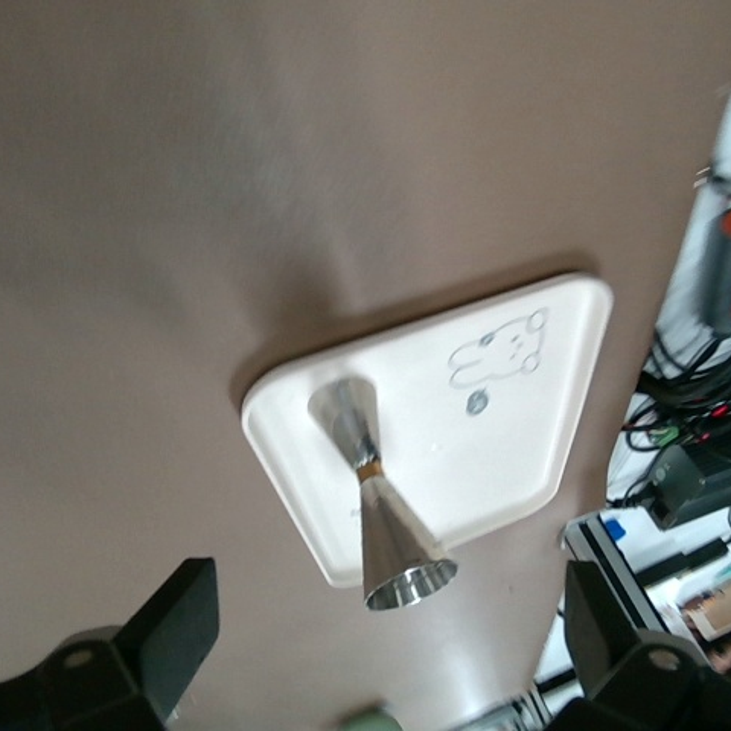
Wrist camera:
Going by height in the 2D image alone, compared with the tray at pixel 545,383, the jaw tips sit lower.
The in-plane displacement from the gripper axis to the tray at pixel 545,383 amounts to 9.2 cm right and 3.3 cm up.
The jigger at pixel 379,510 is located 12.1 cm from the end effector's fingertips.
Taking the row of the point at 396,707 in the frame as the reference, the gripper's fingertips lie above it.
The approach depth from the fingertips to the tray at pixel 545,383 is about 25.2 cm.
